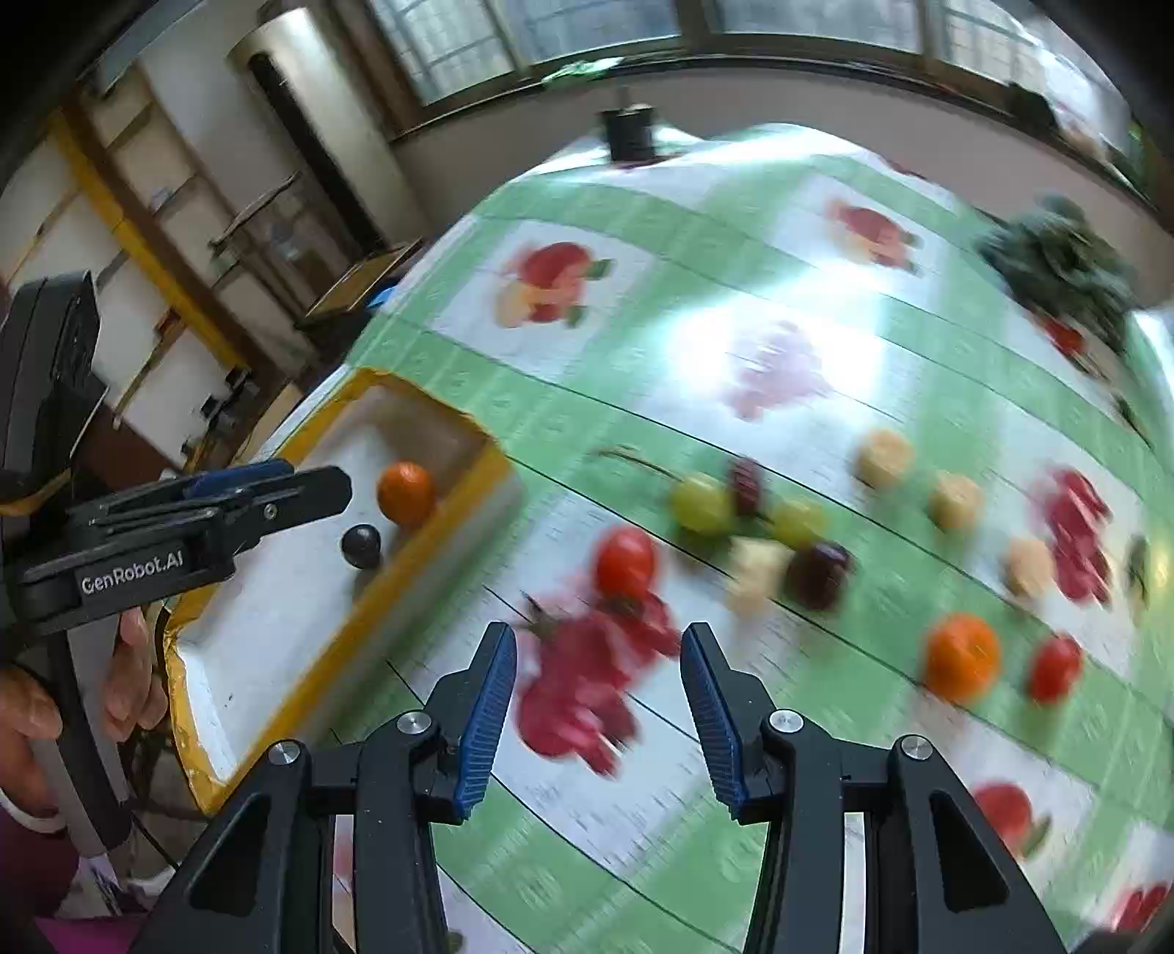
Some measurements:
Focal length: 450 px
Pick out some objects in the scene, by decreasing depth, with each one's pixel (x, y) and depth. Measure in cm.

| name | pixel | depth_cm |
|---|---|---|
| white box with yellow edges | [268, 653] | 24.8 |
| dark purple grape | [361, 544] | 24.2 |
| small orange fruit | [406, 496] | 23.9 |
| dark purple grape | [745, 480] | 19.6 |
| green grape | [702, 504] | 19.5 |
| red cherry tomato | [626, 562] | 18.9 |
| green grape | [797, 524] | 17.8 |
| beige food chunk | [884, 457] | 17.8 |
| beige food chunk | [757, 565] | 16.5 |
| dark purple grape | [815, 577] | 16.4 |
| beige food chunk | [956, 503] | 15.8 |

